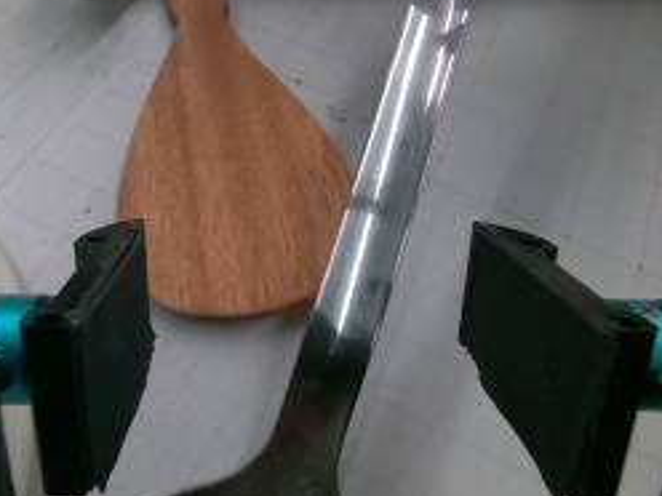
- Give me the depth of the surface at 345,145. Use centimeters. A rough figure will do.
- Approximately 21 cm
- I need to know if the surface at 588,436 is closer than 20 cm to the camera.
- Yes
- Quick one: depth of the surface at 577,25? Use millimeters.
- Approximately 261 mm
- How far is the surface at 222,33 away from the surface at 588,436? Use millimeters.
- Approximately 191 mm
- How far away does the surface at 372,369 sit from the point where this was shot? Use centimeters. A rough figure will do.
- Approximately 17 cm
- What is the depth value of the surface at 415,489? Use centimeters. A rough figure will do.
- Approximately 15 cm
